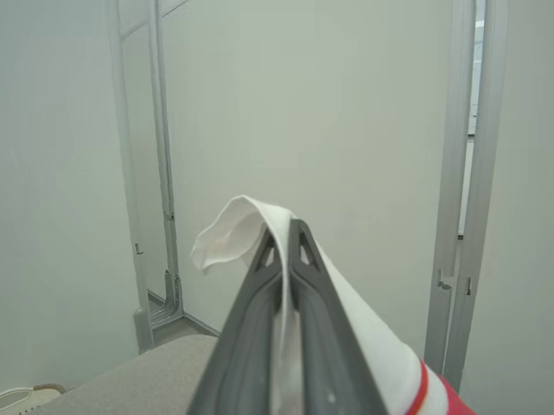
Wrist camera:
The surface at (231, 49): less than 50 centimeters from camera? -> No.
